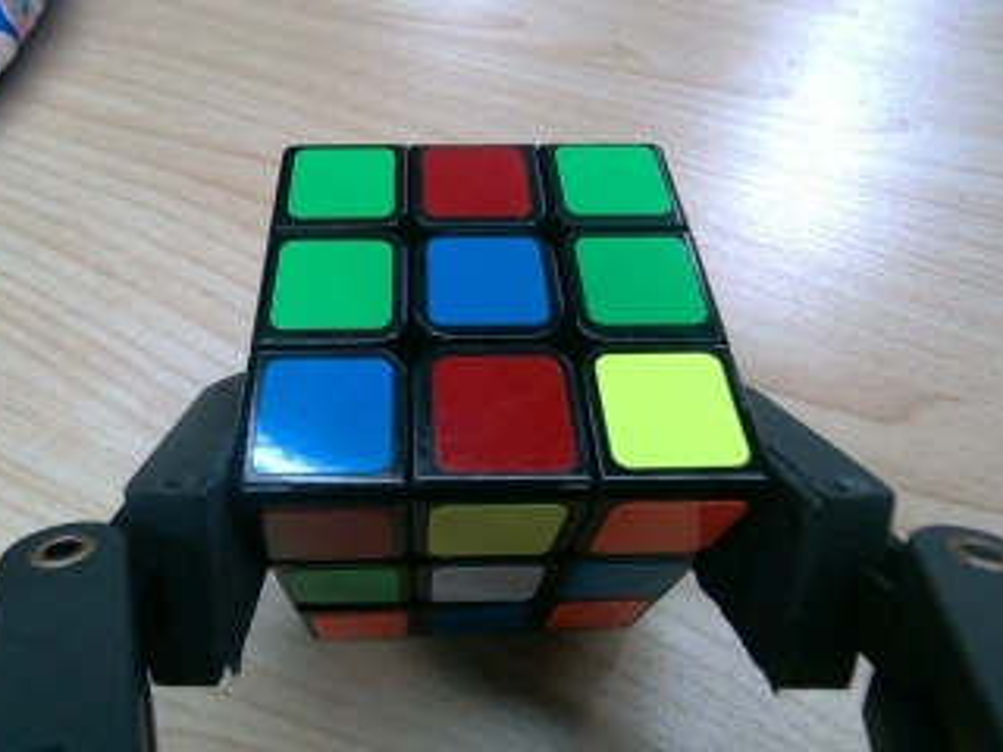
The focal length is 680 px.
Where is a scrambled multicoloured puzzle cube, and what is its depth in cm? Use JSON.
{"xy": [499, 462], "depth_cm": 6.5}
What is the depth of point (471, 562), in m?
0.077
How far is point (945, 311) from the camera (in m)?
0.155
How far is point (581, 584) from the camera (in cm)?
8.3
